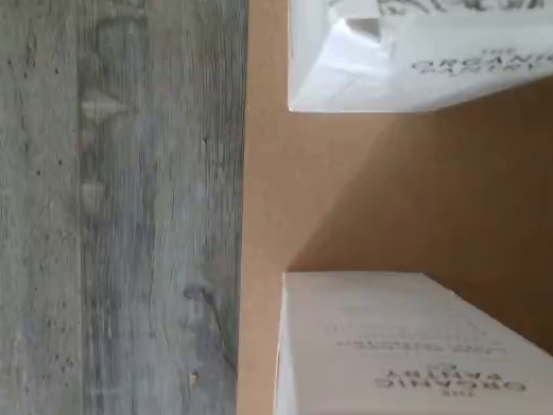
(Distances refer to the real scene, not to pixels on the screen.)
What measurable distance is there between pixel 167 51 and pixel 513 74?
0.247m

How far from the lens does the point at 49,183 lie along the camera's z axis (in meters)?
0.358

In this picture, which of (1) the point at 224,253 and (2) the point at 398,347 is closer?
(2) the point at 398,347

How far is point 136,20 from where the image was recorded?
354 mm

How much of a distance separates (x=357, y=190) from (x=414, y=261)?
42 millimetres

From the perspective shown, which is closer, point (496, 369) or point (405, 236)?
point (496, 369)

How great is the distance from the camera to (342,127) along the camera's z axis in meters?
0.292

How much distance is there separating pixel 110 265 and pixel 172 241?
37mm

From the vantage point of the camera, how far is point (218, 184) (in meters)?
0.363

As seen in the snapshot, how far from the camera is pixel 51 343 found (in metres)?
0.364

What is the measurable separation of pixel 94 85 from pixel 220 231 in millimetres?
105

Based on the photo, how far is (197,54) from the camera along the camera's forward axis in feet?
1.172

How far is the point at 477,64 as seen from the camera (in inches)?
5.10

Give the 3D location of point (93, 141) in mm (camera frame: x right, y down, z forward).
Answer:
(-101, -36, 358)

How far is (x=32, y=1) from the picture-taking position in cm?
35.1

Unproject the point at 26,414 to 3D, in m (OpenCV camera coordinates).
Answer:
(-0.143, 0.118, 0.367)

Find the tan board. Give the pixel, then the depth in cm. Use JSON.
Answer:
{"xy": [264, 177], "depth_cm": 29.3}
